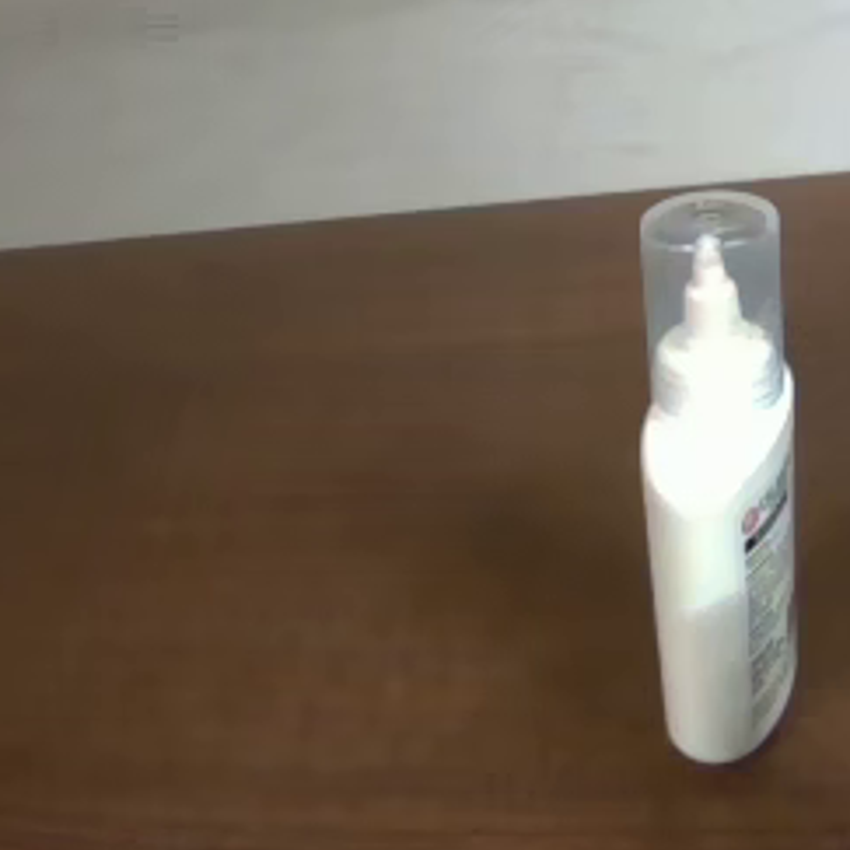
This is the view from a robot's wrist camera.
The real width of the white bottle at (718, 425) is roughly 3 cm.
